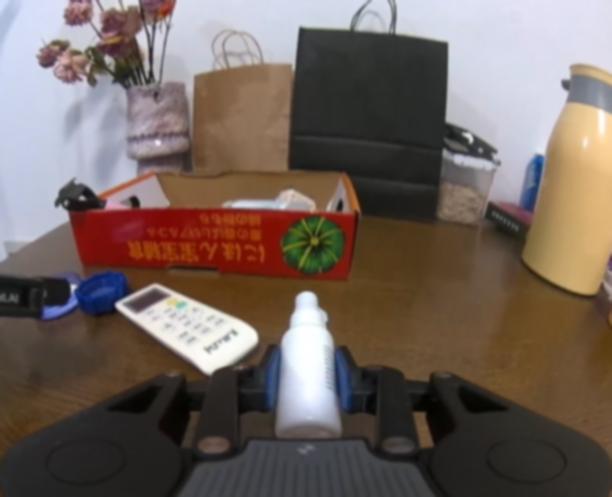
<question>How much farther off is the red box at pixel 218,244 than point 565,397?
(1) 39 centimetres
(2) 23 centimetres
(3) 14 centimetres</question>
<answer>3</answer>
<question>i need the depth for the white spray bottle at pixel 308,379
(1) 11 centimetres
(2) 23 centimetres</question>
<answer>1</answer>
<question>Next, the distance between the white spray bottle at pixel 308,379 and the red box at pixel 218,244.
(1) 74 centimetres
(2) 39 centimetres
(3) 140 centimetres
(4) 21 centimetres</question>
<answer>4</answer>
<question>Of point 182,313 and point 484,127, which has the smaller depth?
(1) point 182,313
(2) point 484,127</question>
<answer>1</answer>
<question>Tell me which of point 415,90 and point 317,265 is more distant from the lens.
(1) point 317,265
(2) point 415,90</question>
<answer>2</answer>
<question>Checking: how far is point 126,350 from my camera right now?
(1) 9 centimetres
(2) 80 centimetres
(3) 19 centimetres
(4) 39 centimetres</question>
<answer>3</answer>
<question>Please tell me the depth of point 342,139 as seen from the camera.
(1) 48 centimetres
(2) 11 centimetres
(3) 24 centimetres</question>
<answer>1</answer>
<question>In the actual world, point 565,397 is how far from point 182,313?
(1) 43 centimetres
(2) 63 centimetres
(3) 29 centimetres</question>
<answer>3</answer>
